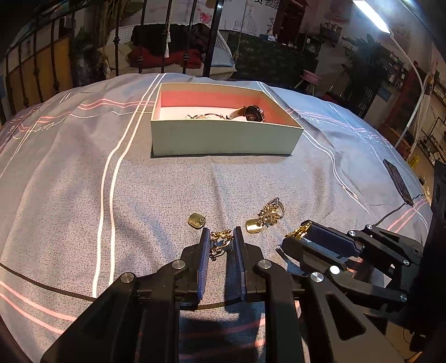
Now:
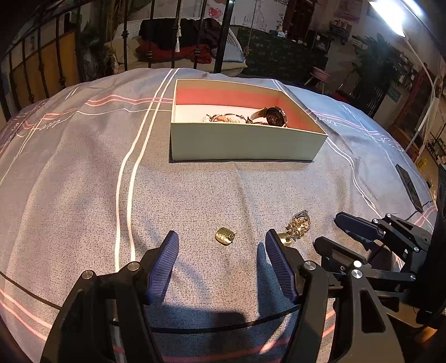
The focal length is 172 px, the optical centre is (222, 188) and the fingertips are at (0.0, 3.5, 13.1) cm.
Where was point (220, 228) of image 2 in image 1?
[192, 214]
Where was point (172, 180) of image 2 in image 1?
[152, 172]
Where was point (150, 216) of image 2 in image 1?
[129, 201]
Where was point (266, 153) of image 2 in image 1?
[243, 148]
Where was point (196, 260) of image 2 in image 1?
[169, 241]
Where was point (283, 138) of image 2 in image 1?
[258, 132]
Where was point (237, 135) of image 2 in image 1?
[213, 131]
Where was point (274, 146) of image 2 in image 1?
[249, 141]
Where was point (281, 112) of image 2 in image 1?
[259, 110]
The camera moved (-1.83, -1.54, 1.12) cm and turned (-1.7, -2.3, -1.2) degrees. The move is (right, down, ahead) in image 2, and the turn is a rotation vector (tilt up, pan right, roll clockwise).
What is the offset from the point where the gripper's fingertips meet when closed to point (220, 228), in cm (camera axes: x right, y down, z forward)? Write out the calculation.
In image 1: (192, 214)
Lens distortion: small
Without the rotation = (192, 214) rotated by (1.7, 2.3, 1.2) degrees = (199, 208)
Parallax in x = 199 - 220 = -21 px
Pixels from centre = 199 - 222 = -23 px
Depth = (focal length * move right - pixels from centre * move ahead) / parallax = (172 * (-1.83) - (-23) * 1.12) / (-21) = (-314.76 - (-25.76)) / (-21) = -289 / (-21) = 13.8 cm
Right of the camera = (x - centre x) * depth / focal length = (220 - 222) * 13.8 / 172 = -0.2 cm
Down from the camera = (y - centre y) * depth / focal length = (228 - 188) * 13.8 / 172 = 3.2 cm
Offset = (right, down, depth) - fingertips = (-0.2, 3.2, 13.8) - (0.0, 3.5, 13.1) = (-0.2, -0.3, 0.7) cm
Would the fingertips close on that exact spot? maybe
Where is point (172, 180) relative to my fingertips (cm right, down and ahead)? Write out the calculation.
In image 1: (152, 172)
Lens distortion: too large to triangulate
Estimated depth ~ 15.8 cm
Right of the camera = (x - centre x) * depth / focal length = (172 - 222) * 15.8 / 172 = -4.6 cm
Down from the camera = (y - centre y) * depth / focal length = (180 - 188) * 15.8 / 172 = -0.7 cm
Offset = (right, down, depth) - fingertips = (-4.6, -0.7, 15.8) - (0.0, 3.5, 13.1) = (-4.6, -4.2, 2.7) cm
Would the fingertips close on that exact spot? no
